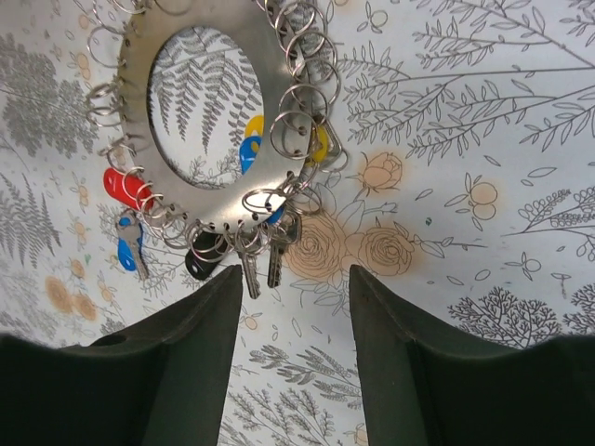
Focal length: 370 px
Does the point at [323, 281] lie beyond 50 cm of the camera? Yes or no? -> No.
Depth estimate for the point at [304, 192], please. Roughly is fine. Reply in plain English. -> It's 19 cm away.
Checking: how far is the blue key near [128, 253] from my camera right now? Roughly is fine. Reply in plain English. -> 28 cm.
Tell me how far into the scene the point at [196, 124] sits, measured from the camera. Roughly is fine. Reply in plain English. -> 21 cm or so.
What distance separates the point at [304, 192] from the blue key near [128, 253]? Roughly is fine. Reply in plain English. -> Best guess: 16 cm.
